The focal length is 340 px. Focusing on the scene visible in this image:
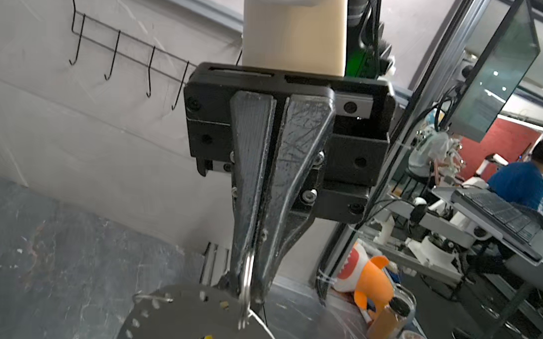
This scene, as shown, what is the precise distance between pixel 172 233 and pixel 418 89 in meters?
0.628

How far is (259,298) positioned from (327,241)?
0.724m

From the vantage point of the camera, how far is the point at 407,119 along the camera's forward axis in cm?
72.0

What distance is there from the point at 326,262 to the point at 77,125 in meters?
0.660

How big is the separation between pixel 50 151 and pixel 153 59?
0.329 metres

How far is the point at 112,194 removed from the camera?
781 millimetres

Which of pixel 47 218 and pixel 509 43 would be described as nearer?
pixel 509 43

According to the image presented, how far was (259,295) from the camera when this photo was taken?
4.99 inches

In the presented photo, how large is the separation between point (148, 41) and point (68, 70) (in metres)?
0.190

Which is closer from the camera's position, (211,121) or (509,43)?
(211,121)

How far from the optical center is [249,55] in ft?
0.651

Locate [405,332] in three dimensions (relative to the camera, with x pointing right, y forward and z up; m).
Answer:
(0.296, 0.775, -0.340)

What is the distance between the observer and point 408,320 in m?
0.758

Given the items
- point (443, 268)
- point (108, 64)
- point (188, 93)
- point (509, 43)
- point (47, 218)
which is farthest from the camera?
point (443, 268)

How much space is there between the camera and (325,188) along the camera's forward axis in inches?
7.29

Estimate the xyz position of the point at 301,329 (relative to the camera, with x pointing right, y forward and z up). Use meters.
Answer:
(0.060, 0.695, -0.309)

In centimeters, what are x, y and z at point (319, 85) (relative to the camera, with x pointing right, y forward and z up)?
(2.4, 17.8, 4.1)

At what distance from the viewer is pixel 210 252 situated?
787 millimetres

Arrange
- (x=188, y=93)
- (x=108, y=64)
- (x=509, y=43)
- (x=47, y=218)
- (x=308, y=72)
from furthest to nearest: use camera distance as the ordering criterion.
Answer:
1. (x=108, y=64)
2. (x=47, y=218)
3. (x=509, y=43)
4. (x=308, y=72)
5. (x=188, y=93)

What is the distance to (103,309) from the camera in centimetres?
52.2

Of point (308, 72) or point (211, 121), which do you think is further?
point (308, 72)

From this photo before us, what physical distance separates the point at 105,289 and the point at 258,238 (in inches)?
21.40

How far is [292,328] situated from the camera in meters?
0.682
